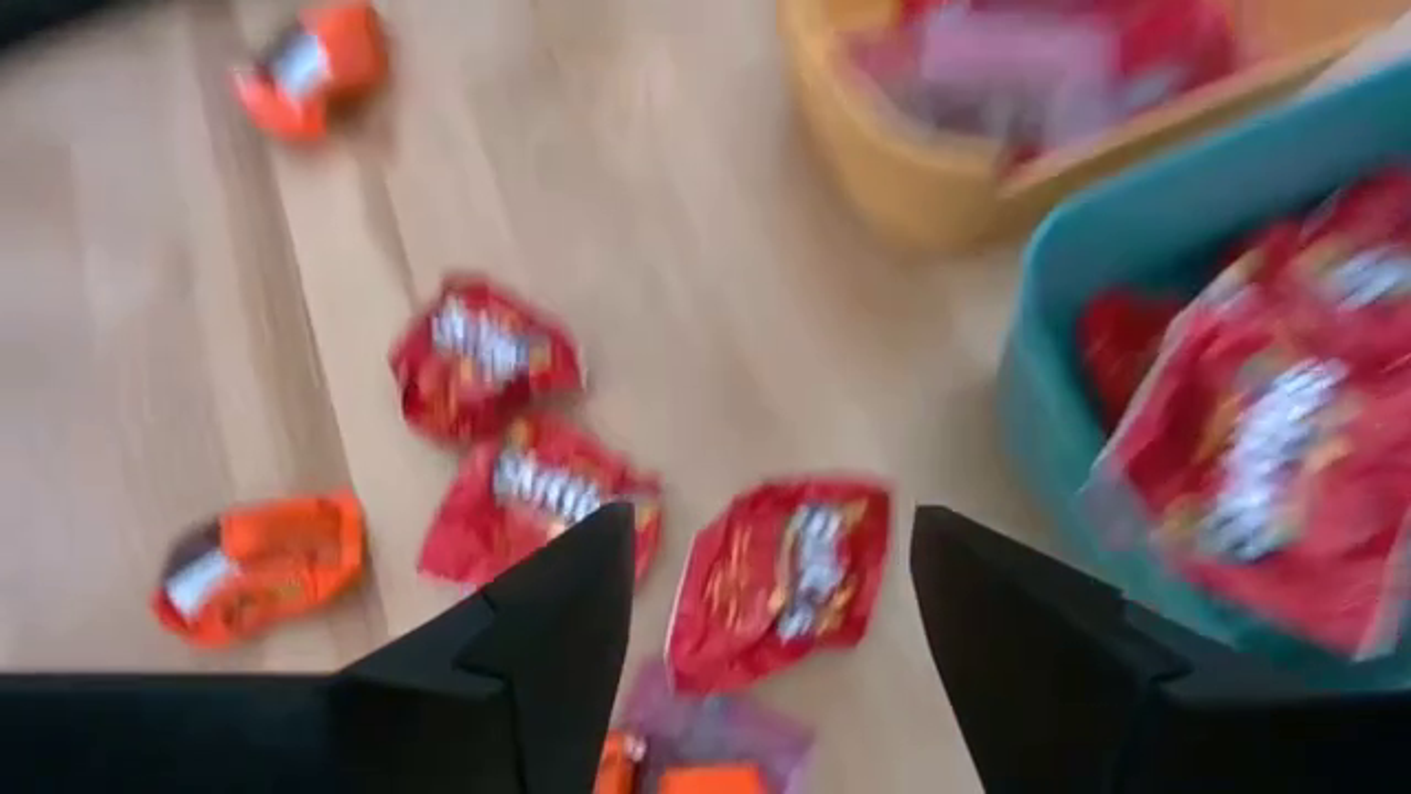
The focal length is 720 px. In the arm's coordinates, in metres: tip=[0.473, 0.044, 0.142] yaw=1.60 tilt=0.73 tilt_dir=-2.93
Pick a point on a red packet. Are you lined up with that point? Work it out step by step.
Red packet: at (785, 576)
Spot straight below the gripper: (808, 599)
Offset right in the image ~ -0.007 m
Offset up in the image ~ 0.007 m
Image right, in the arm's axes = (cos(yaw), sin(yaw)) = (cos(1.60), sin(1.60)) = (-0.029, 1.000)
Image up, in the arm's axes = (-sin(yaw), cos(yaw)) = (-1.000, -0.029)
Move = offset right * image right + offset up * image up = -0.007 * (-0.029, 1.000) + 0.007 * (-1.000, -0.029) = (-0.007, -0.007) m
Goal = tip + move = (0.473, 0.044) + (-0.007, -0.007) = (0.466, 0.037) m
Distance to move = sqrt((-0.007)**2 + (-0.007)**2) = 0.010 m
Lined up (within 0.02 m)? 0.010 < 0.02, so yes
